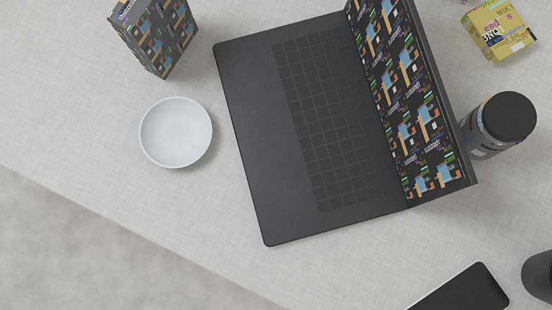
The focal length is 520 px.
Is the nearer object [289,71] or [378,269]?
[378,269]

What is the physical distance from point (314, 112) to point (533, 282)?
36.9 cm

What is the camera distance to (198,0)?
824mm

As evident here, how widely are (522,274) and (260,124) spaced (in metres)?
0.42

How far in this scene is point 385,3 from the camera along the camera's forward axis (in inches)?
25.64

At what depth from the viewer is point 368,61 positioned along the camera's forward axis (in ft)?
2.47

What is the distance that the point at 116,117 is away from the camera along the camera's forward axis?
79.0 centimetres

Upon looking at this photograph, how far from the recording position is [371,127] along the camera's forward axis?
2.500 ft

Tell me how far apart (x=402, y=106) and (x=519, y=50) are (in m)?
0.23

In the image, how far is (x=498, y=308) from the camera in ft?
2.34

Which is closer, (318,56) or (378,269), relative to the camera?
(378,269)

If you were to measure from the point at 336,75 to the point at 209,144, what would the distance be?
0.21 m

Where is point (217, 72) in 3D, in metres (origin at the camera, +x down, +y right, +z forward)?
(-0.125, -0.089, 0.799)

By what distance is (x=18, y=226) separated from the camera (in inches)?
55.65

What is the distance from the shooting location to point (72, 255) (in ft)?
4.57

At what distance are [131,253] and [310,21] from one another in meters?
0.87

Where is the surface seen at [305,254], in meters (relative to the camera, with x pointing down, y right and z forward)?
(0.142, 0.042, 0.742)

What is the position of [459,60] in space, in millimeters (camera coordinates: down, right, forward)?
(-143, 278, 792)

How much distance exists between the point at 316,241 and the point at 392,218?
0.11 meters

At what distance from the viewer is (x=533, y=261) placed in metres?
0.69
